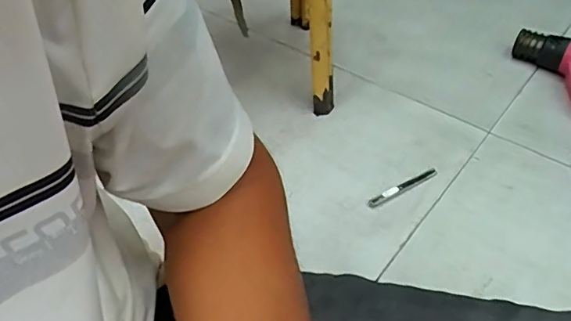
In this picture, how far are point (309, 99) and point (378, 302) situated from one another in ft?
1.711

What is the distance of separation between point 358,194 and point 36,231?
0.537 meters

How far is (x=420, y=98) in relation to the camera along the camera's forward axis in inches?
34.84

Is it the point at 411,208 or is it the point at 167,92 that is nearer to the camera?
the point at 167,92

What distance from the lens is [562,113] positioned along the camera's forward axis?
823mm

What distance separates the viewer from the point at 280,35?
1.025 metres

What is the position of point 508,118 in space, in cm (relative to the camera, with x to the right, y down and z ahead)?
(36.6, -6.9, 84.2)

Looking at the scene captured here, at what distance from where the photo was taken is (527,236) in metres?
0.652

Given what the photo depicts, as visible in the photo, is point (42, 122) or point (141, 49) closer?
point (42, 122)

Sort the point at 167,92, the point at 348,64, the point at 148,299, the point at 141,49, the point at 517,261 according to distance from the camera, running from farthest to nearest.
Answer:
the point at 348,64 > the point at 517,261 > the point at 148,299 > the point at 167,92 > the point at 141,49

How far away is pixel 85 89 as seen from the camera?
8.89 inches

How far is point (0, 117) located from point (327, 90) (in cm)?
66.6

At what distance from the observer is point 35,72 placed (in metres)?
0.196

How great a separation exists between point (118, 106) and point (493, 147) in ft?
2.247

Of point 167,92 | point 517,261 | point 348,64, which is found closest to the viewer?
point 167,92

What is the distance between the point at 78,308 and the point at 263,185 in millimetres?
133

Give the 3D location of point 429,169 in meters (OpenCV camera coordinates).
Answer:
(0.210, 0.013, 0.751)

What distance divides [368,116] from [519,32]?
34.9 cm

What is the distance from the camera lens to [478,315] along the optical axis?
0.343 m

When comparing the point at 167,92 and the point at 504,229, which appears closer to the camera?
the point at 167,92

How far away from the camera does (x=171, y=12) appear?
0.797 feet

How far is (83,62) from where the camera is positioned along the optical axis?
220 millimetres

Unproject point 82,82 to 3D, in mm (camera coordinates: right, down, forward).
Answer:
(-89, -34, 224)
